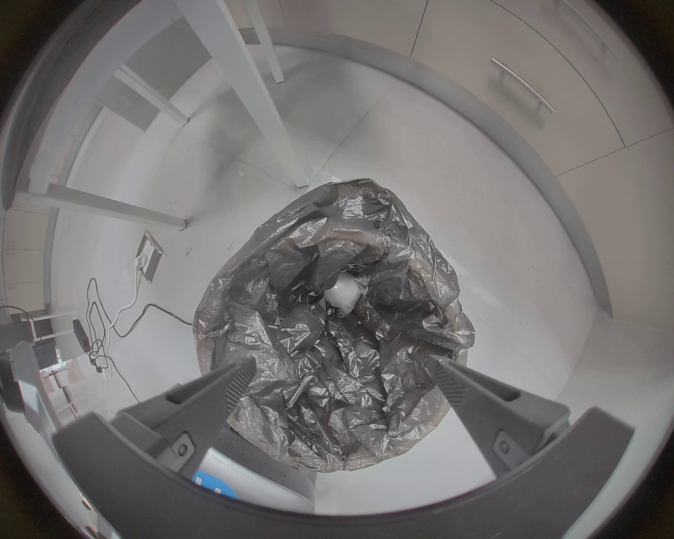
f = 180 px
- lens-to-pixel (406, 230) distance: 11.8 cm
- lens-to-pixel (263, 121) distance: 16.9 cm
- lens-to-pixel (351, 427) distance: 14.6 cm
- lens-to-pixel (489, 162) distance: 34.9 cm
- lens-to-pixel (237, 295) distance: 12.5 cm
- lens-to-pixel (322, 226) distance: 11.7 cm
